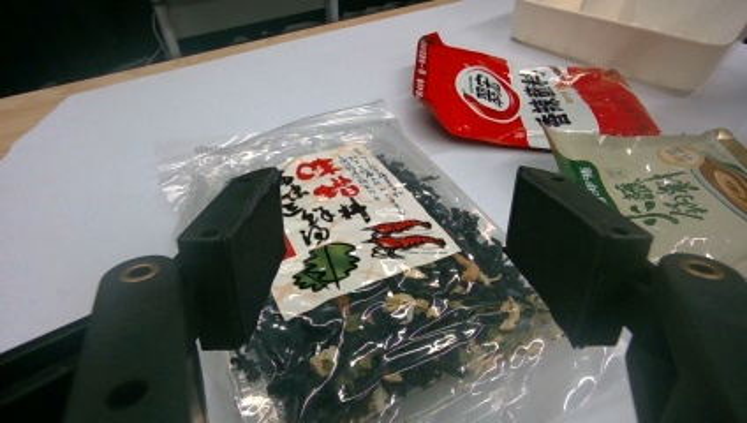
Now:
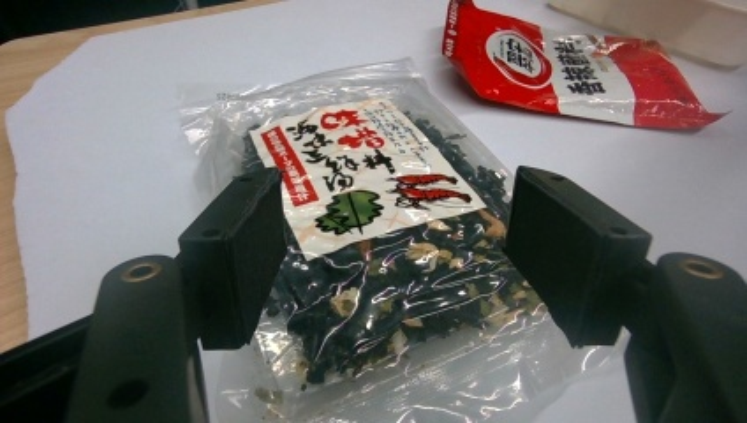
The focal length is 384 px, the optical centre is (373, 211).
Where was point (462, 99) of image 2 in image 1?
[435, 138]
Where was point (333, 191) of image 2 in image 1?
[310, 245]
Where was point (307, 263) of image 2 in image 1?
[286, 323]
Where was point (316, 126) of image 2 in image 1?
[292, 177]
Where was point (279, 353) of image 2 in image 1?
[261, 418]
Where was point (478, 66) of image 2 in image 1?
[448, 103]
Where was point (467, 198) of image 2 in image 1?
[442, 243]
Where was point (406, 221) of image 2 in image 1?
[382, 272]
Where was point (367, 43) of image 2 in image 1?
[341, 86]
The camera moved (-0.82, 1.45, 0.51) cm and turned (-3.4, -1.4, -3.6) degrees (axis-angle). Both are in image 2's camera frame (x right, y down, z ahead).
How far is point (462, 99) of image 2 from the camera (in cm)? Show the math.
In image 1: (435, 138)
Lens distortion: small
Corrected for the turn = (435, 138) rotated by (3.4, 1.4, 3.6) degrees = (451, 118)
Parallax in y = 118 - 99 = 19 px
Pixels from centre = 118 - 211 = -93 px
Depth = (focal length * move down - pixels from centre * move ahead) / parallax = (384 * 1.45 - (-93) * 0.51) / 19 = (556.8 - (-47.43)) / 19 = 604.23 / 19 = 31.8 cm
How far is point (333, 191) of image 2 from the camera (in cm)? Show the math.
In image 1: (310, 245)
Lens distortion: small
Corrected for the turn = (310, 245) rotated by (3.4, 1.4, 3.6) degrees = (318, 218)
Parallax in y = 218 - 191 = 27 px
Pixels from centre = 218 - 211 = 7 px
Depth = (focal length * move down - pixels from centre * move ahead) / parallax = (384 * 1.45 - 7 * 0.51) / 27 = (556.8 - 3.57) / 27 = 553.23 / 27 = 20.5 cm
